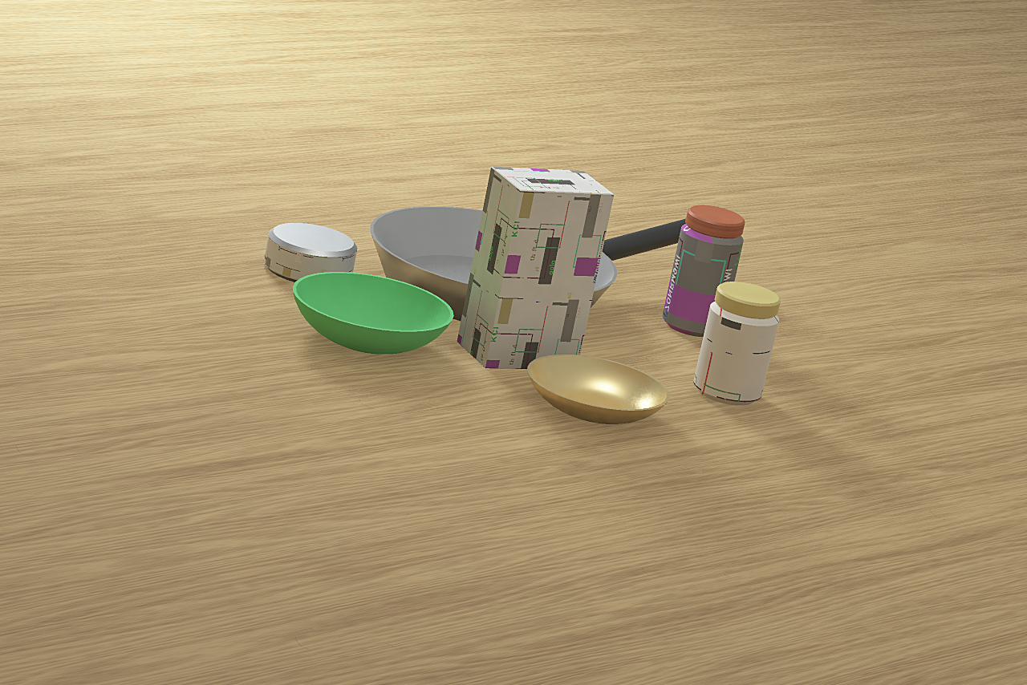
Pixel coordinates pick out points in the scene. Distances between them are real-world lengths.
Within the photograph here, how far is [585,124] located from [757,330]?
2.884 feet

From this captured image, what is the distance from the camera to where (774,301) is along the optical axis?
2952 millimetres

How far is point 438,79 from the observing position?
3.844m

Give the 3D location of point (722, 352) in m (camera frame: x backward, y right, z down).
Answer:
(-2.952, 0.188, 0.009)

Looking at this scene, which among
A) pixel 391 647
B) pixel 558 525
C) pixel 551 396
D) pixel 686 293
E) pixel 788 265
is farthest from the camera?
pixel 788 265

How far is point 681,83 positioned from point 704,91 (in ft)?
0.116

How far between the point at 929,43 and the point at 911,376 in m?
1.451

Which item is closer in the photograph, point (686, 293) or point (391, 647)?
point (391, 647)

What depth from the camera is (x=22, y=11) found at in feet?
12.383

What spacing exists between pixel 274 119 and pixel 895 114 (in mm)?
921

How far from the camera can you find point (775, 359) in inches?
122.61

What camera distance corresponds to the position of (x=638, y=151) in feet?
12.173

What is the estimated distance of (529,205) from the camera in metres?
2.891

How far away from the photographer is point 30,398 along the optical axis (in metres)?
2.665

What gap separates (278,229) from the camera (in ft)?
10.122

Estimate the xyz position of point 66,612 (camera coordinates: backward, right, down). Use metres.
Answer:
(-2.301, -0.314, 0.190)

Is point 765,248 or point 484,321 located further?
point 765,248

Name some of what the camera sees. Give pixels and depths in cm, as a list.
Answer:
- box (533, 265): 291.7 cm
- bowl (597, 388): 292.4 cm
